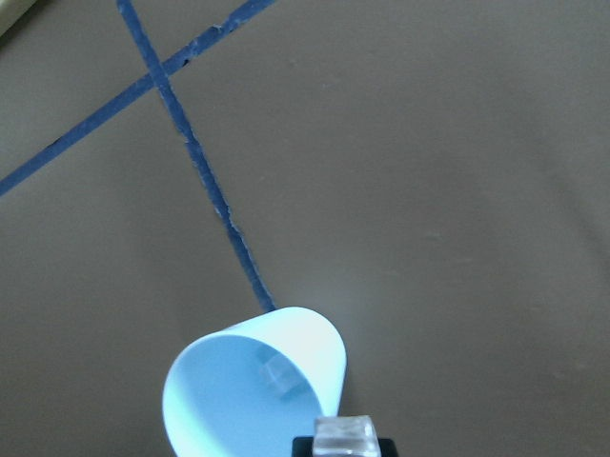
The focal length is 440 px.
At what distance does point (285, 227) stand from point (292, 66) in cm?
9.3

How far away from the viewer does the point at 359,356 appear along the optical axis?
256mm

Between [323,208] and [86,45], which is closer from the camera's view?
[323,208]

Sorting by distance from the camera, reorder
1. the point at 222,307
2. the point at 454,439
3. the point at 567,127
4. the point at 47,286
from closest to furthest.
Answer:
the point at 567,127, the point at 454,439, the point at 222,307, the point at 47,286

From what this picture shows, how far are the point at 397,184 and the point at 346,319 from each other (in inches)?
3.28

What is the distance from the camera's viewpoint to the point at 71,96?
0.301m

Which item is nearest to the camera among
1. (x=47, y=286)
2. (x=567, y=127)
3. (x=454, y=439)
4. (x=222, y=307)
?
(x=567, y=127)

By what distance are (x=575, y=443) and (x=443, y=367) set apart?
73 mm

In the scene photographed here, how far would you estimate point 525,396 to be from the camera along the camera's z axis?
23.1 centimetres

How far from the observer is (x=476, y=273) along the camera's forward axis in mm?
233

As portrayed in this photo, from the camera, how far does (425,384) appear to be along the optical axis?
0.246m

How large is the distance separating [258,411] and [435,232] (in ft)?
0.448

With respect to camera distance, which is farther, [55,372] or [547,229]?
[55,372]

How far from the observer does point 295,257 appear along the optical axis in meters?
0.263

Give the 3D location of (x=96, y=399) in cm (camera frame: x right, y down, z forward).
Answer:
(-15.1, 12.5, 31.8)

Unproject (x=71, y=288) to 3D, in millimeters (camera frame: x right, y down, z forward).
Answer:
(-168, 44, 315)

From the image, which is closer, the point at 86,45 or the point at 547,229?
the point at 547,229

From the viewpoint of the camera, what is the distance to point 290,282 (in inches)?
10.43

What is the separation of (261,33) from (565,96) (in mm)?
165

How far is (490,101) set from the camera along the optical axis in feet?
0.734

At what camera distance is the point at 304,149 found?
25.5 centimetres

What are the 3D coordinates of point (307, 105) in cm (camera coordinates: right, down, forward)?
(0.1, -7.0, 25.2)
